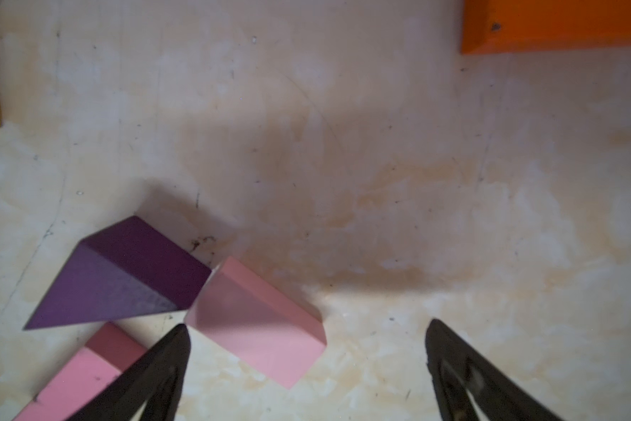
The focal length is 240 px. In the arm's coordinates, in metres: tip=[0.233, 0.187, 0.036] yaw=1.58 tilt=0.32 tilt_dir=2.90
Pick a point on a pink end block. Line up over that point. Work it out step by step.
Pink end block: at (241, 311)
Spot straight below the gripper: (299, 317)
Gap right in the image ≈ -0.026 m
Gap up in the image ≈ 0.006 m
Image right, in the arm's axes = (cos(yaw), sin(yaw)) = (cos(1.58), sin(1.58)) = (-0.009, 1.000)
Image up, in the arm's axes = (-sin(yaw), cos(yaw)) = (-1.000, -0.009)
Move = gap right × image right + gap up × image up = -0.026 × (-0.009, 1.000) + 0.006 × (-1.000, -0.009) = (-0.006, -0.026) m
Goal = tip + move = (0.233, 0.187) + (-0.006, -0.026) = (0.227, 0.161) m
Length of the move = √((-0.006)² + (-0.026)²) = 0.027 m
Lined up before the move (within 0.02 m)? 0.027 ≥ 0.02, so no
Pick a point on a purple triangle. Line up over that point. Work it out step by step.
Purple triangle: at (127, 274)
Spot straight below the gripper: (299, 317)
Gap right in the image ≈ -0.063 m
Gap up in the image ≈ 0.029 m
Image right, in the arm's axes = (cos(yaw), sin(yaw)) = (cos(1.58), sin(1.58)) = (-0.009, 1.000)
Image up, in the arm's axes = (-sin(yaw), cos(yaw)) = (-1.000, -0.009)
Move = gap right × image right + gap up × image up = -0.063 × (-0.009, 1.000) + 0.029 × (-1.000, -0.009) = (-0.028, -0.063) m
Goal = tip + move = (0.233, 0.187) + (-0.028, -0.063) = (0.205, 0.124) m
Length of the move = √((-0.028)² + (-0.063)²) = 0.069 m
Lined up before the move (within 0.02 m)? 0.069 ≥ 0.02, so no
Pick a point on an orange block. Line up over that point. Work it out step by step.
Orange block: at (509, 22)
Spot straight below the gripper: (299, 317)
Gap right in the image ≈ 0.082 m
Gap up in the image ≈ 0.117 m
Image right, in the arm's axes = (cos(yaw), sin(yaw)) = (cos(1.58), sin(1.58)) = (-0.009, 1.000)
Image up, in the arm's axes = (-sin(yaw), cos(yaw)) = (-1.000, -0.009)
Move = gap right × image right + gap up × image up = 0.082 × (-0.009, 1.000) + 0.117 × (-1.000, -0.009) = (-0.118, 0.081) m
Goal = tip + move = (0.233, 0.187) + (-0.118, 0.081) = (0.115, 0.268) m
Length of the move = √((-0.118)² + 0.081²) = 0.143 m
Lined up before the move (within 0.02 m)? 0.143 ≥ 0.02, so no
